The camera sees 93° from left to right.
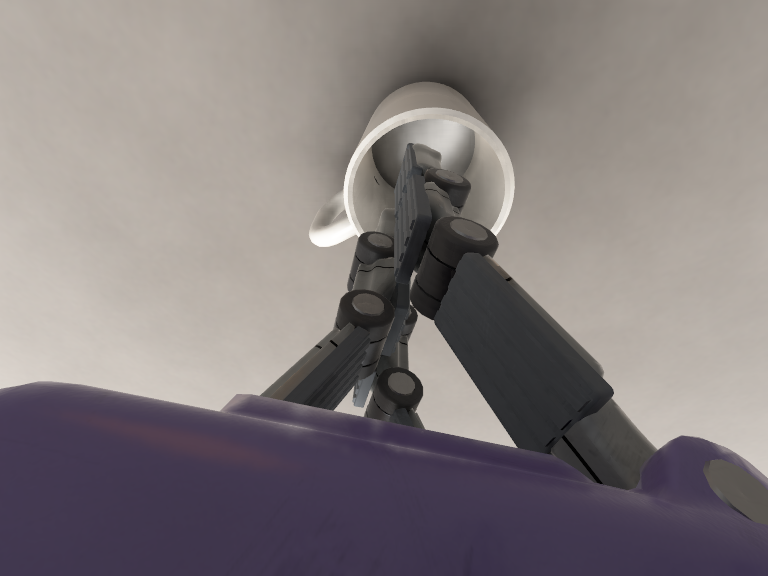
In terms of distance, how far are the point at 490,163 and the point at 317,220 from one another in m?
0.099

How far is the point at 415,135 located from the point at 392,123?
3.34 inches

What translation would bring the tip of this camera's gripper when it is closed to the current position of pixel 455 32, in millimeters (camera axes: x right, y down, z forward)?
(35, -123, 52)

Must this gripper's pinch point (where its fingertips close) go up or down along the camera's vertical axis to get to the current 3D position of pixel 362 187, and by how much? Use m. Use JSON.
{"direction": "up", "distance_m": 0.037}

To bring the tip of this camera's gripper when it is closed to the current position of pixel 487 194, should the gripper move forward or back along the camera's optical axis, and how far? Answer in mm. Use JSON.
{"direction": "forward", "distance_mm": 41}

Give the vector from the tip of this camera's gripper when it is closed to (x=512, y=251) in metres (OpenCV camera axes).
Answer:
(0.093, -0.011, 0.127)

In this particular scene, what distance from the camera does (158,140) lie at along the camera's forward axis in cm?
24.0

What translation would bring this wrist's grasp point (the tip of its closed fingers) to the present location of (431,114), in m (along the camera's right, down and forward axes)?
(0.014, -0.051, -0.005)

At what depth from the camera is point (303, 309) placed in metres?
0.317

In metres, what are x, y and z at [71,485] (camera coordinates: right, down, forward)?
(-0.021, 0.013, 0.024)

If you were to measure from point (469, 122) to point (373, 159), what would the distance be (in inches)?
3.97

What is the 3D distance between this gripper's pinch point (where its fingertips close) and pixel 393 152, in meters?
0.109

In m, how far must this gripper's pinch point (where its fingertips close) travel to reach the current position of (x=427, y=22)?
0.138

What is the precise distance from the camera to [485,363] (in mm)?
69

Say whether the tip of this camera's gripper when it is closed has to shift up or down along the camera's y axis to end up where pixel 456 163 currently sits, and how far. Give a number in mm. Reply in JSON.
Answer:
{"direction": "up", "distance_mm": 63}

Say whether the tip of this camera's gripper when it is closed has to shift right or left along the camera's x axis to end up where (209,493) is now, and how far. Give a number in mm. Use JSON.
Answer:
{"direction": "left", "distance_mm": 16}

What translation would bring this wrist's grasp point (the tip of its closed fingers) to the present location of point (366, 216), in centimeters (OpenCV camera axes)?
(-1.3, -2.0, 4.0)

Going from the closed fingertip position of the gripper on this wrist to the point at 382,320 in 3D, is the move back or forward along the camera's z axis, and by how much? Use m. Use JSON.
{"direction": "back", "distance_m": 0.055}

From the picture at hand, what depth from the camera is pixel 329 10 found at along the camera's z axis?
195 millimetres

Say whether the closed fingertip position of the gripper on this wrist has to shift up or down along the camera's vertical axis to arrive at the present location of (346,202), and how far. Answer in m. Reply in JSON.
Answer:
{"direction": "up", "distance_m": 0.023}
